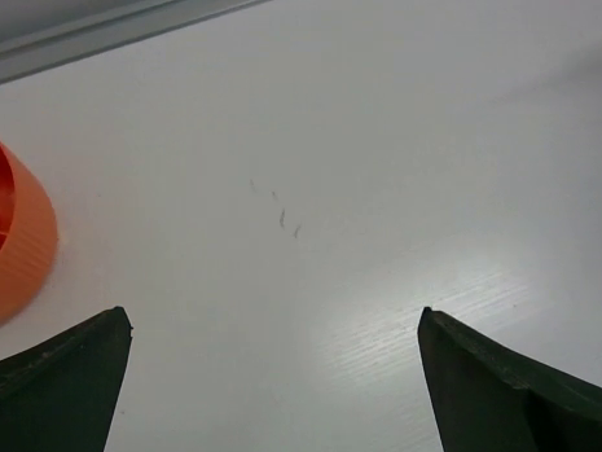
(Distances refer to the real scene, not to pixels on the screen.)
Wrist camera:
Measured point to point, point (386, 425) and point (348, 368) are 5.3 centimeters apart.
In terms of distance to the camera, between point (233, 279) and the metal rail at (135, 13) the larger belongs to the metal rail at (135, 13).
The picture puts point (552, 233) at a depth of 45.5 centimeters.
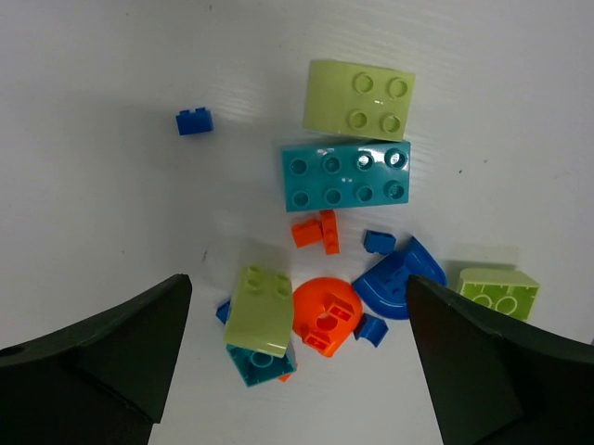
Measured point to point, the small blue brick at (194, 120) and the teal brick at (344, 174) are 7.8 centimeters apart.
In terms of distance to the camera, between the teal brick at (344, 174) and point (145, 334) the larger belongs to the teal brick at (344, 174).
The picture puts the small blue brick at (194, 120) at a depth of 17.8 centimeters.
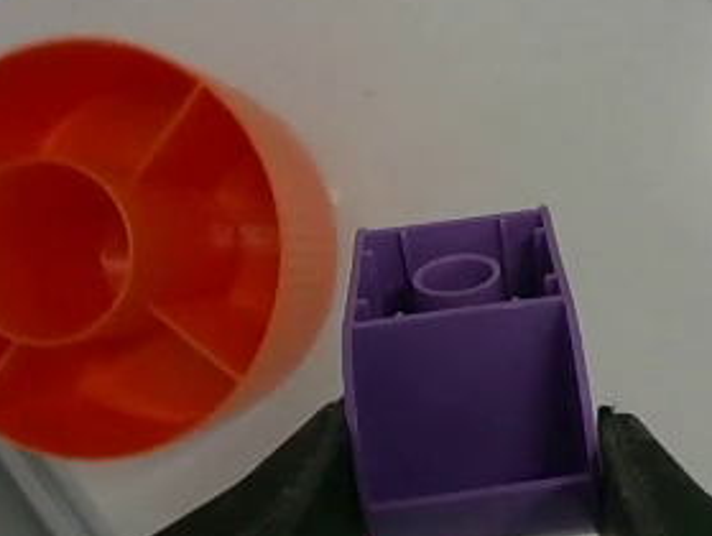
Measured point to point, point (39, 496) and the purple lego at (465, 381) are 41.0 centimeters apart.
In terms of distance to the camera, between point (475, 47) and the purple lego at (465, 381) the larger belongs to point (475, 47).
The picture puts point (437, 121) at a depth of 43.3 centimeters.
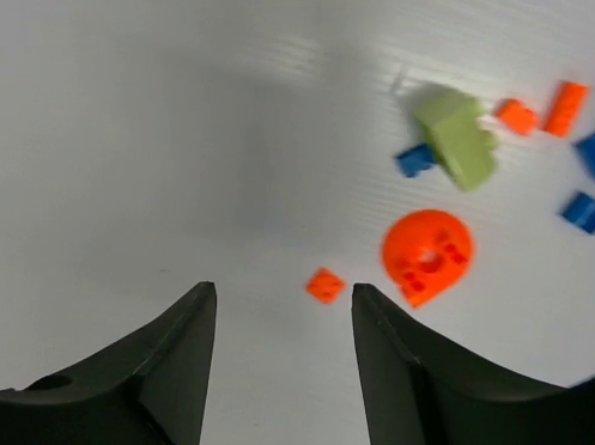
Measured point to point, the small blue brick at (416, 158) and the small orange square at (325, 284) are 8.3 centimeters apart.
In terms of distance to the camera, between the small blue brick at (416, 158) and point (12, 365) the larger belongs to point (12, 365).
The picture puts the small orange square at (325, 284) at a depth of 25.7 centimeters.
